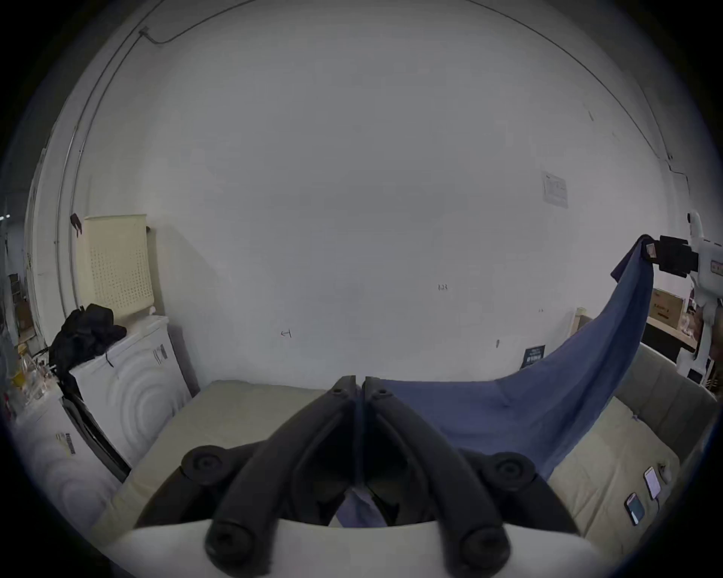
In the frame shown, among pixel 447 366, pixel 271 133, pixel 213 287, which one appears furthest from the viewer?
pixel 447 366

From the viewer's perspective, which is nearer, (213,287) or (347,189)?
(347,189)

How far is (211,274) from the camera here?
79.0cm

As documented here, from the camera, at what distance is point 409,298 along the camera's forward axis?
2.699 ft

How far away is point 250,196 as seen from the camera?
719 millimetres

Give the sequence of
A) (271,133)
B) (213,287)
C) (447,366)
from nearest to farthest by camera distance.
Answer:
(271,133) < (213,287) < (447,366)

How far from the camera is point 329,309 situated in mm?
828

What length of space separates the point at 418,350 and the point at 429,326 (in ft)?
0.383

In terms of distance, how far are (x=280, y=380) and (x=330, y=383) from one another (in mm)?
236

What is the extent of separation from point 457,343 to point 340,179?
0.835 meters

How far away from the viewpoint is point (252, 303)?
82.0 cm

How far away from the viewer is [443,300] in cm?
82.9

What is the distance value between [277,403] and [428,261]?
0.844 metres

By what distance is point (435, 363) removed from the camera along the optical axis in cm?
89.3

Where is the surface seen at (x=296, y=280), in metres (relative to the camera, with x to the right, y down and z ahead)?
(-0.251, -0.036, 0.801)

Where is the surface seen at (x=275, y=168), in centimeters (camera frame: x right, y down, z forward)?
(-33.2, -46.8, 69.6)

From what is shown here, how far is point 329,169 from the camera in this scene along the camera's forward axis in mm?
704

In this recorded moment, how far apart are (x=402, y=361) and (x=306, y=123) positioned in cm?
106.6

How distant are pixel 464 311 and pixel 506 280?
24.8cm

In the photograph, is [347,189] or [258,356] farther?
[258,356]

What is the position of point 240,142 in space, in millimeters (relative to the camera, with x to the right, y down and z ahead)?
(-510, -618, 658)

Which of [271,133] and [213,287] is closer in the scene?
[271,133]

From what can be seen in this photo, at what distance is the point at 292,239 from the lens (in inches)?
30.10
